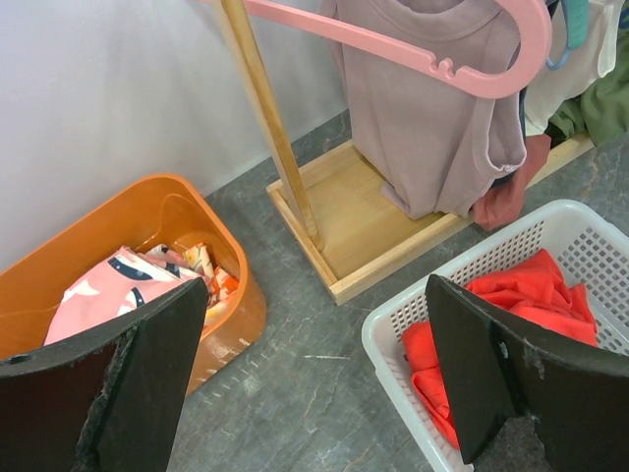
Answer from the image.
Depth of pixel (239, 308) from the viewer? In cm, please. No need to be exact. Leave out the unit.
46
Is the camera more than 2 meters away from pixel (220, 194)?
no
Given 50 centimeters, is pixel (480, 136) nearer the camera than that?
yes
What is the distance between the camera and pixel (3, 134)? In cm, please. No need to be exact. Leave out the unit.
50
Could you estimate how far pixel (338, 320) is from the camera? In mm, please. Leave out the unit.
590
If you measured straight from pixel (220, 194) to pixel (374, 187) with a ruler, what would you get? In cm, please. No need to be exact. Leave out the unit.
30
